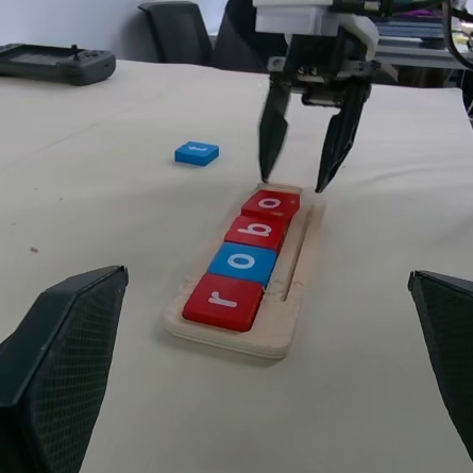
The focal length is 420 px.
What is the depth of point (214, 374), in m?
0.183
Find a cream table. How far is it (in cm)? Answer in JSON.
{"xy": [60, 213], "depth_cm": 29.4}
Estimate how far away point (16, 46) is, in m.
0.654
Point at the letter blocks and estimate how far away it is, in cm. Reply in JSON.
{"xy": [245, 262], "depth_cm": 23.6}
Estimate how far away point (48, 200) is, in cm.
31.1
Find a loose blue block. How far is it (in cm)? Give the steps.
Location: (196, 152)
Opposite edges: (176, 150), (217, 156)
Apparent span = √((217 − 176)² + (156 − 150)²) = 41 px
Actual span ≈ 3.7 cm
Distance from the camera = focal length × actual span ÷ apparent span = 420 × 3.7 ÷ 41 = 37.9 cm
